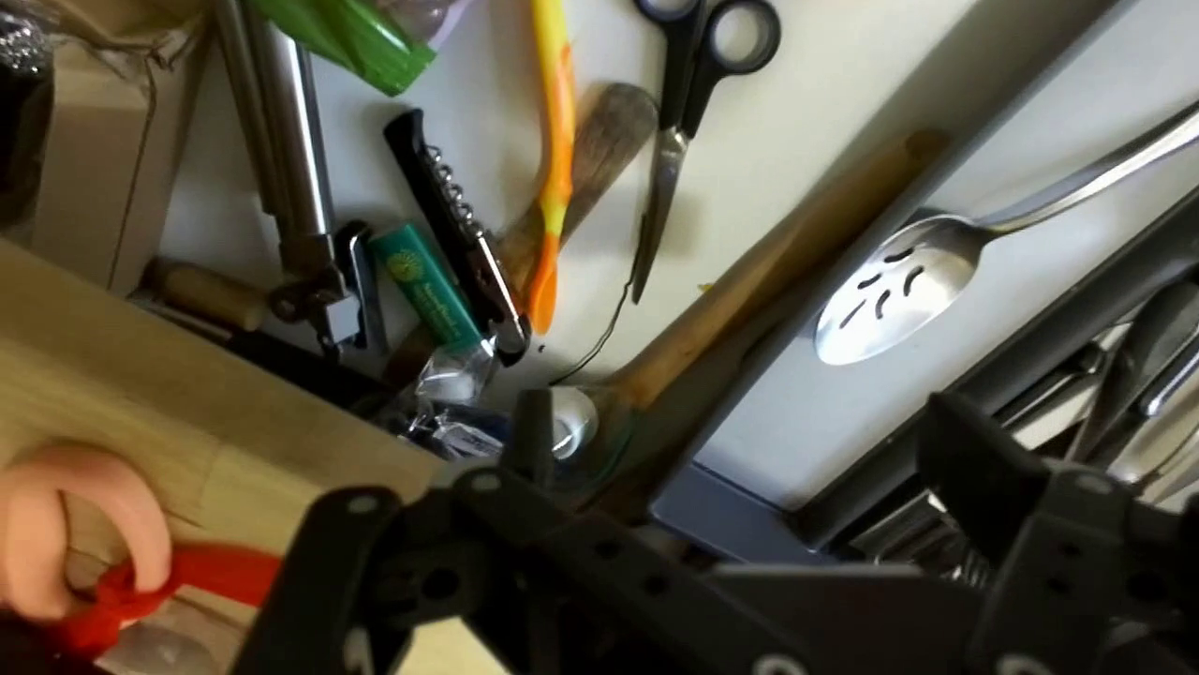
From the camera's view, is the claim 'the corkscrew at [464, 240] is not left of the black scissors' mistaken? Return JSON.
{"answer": "yes"}
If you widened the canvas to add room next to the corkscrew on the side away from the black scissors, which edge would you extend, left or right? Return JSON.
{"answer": "left"}
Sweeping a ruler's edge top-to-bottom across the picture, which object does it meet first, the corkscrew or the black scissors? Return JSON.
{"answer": "the black scissors"}
